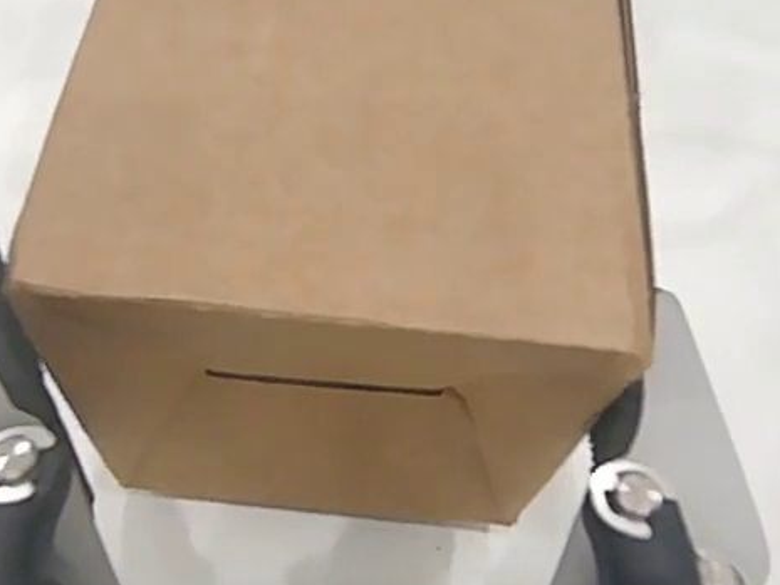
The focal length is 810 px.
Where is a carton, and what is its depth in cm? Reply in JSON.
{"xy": [341, 151], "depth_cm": 10.7}
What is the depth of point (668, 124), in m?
0.23
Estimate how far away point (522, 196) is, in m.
0.10
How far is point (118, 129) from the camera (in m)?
0.11
